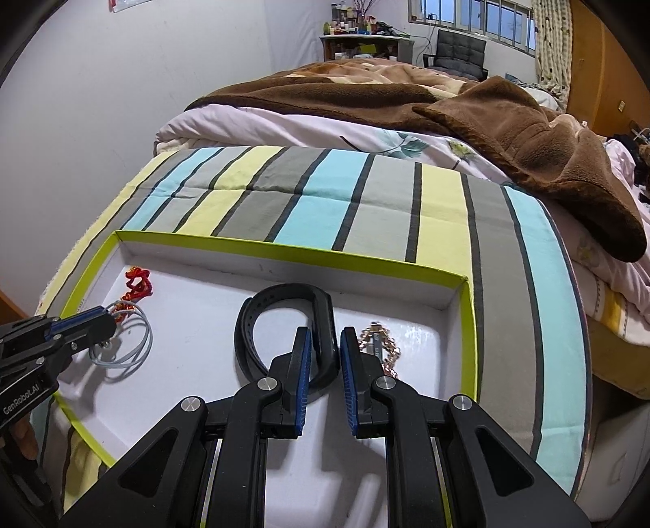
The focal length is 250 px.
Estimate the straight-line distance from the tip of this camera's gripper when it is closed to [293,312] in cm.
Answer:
2.8

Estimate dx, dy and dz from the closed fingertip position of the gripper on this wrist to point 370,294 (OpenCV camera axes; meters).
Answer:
(0.026, -0.024, 0.012)

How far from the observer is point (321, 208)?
201 millimetres

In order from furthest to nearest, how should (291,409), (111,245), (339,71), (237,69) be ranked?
(237,69) → (339,71) → (111,245) → (291,409)

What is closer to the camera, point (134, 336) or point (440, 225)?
point (134, 336)

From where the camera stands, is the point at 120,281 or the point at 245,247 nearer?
the point at 245,247

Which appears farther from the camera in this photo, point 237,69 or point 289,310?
point 237,69

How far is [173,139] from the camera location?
0.502 metres

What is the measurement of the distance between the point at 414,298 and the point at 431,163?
0.968 feet

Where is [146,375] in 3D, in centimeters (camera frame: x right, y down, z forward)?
(-11.5, 6.7, 12.3)

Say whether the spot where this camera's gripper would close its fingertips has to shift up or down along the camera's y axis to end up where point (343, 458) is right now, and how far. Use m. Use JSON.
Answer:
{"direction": "down", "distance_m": 0.053}

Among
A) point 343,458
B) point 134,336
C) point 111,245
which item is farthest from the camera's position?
point 111,245

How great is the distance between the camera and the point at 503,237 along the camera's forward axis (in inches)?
6.75

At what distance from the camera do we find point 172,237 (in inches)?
6.09

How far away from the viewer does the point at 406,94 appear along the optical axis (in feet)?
1.536

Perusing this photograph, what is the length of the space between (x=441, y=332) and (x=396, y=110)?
1.707 ft

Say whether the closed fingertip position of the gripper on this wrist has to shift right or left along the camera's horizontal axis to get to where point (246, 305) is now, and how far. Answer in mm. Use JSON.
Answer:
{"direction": "left", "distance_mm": 44}

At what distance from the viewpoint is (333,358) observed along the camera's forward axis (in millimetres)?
112

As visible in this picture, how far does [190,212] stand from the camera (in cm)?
21.8

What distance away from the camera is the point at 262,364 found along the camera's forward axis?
4.62 inches

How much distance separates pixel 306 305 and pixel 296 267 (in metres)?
0.023

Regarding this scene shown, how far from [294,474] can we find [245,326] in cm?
8.3

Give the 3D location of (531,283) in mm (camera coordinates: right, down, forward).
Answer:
(160, 8, 142)

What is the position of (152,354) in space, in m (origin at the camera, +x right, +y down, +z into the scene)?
(-0.114, 0.054, 0.132)

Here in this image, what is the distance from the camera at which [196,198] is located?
0.231 m

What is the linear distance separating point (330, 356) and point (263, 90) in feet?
2.104

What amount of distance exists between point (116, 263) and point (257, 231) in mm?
144
